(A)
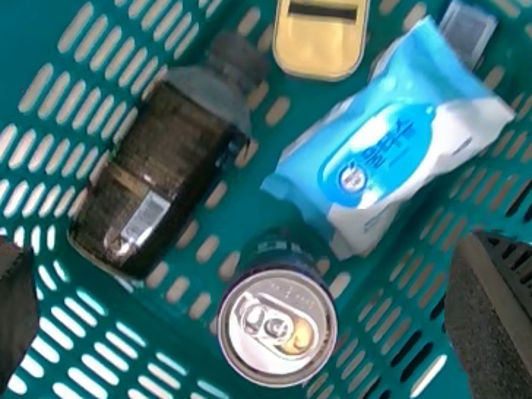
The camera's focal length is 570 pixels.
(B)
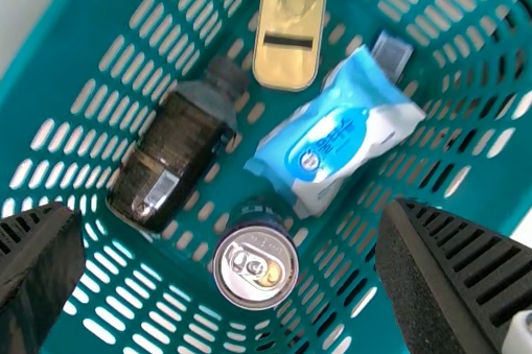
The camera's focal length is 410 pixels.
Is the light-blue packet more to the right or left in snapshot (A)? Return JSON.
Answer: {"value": "right"}
